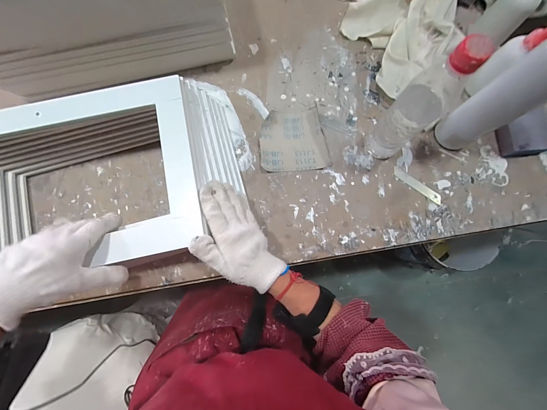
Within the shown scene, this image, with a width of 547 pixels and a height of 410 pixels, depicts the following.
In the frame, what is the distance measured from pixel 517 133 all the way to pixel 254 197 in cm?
49.9

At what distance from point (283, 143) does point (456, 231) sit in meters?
0.350

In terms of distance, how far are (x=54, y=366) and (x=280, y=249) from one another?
592 mm

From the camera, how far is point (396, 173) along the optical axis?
0.439 metres

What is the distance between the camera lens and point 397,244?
41.4 cm

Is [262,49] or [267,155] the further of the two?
[262,49]

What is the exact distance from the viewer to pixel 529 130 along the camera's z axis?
0.447 metres

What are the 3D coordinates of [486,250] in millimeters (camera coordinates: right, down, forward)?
(782, 167, 862)

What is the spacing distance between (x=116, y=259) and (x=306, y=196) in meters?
0.309

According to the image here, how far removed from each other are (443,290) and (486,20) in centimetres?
114.2

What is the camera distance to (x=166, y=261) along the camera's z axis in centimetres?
41.6

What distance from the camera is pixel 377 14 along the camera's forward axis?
488 mm

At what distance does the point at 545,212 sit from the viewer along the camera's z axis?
0.429 meters

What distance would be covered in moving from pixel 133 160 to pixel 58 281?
0.841 ft

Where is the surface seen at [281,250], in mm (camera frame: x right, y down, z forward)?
(15, 82, 418)

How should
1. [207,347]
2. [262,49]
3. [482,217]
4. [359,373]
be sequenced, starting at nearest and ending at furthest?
[359,373] → [207,347] → [482,217] → [262,49]

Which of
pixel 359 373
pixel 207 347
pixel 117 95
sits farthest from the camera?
pixel 117 95

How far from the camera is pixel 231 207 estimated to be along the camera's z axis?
1.125 ft

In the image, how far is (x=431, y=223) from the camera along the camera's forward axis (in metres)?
0.423

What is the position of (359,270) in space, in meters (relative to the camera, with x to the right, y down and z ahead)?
(0.437, 0.334, 1.192)

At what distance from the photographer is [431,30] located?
17.67 inches

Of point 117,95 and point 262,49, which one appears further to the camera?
point 262,49

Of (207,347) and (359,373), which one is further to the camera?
(207,347)
